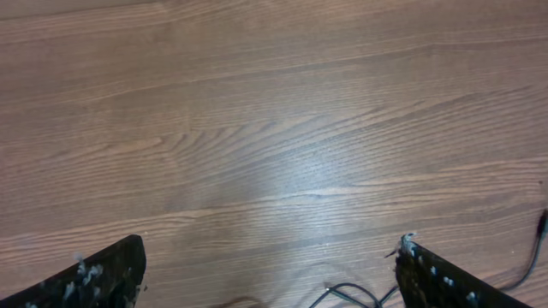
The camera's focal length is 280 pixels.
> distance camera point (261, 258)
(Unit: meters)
Around 0.415 m.
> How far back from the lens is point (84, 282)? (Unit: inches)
Estimated at 2.6 in.
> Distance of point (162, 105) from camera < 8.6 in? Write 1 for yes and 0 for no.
0
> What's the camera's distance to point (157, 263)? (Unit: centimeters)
Approximately 41.0 cm.
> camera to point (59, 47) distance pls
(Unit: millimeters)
Close to 479 mm.
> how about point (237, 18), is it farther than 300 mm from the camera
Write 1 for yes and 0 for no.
1
